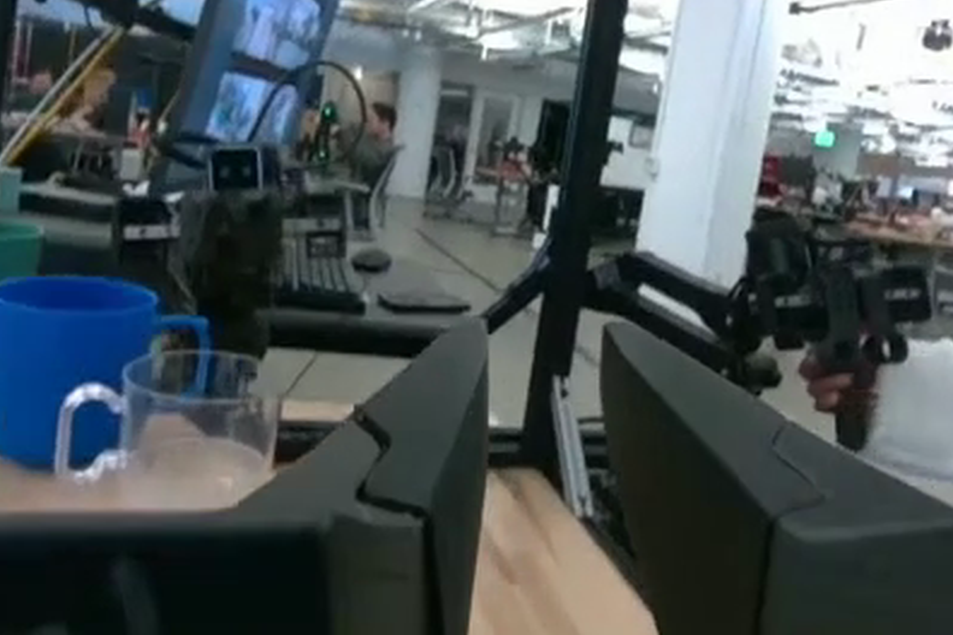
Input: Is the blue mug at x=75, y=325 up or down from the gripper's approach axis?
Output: down
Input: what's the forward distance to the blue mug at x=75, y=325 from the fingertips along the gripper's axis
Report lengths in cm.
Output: 28.0 cm
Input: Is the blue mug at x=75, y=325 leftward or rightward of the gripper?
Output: left
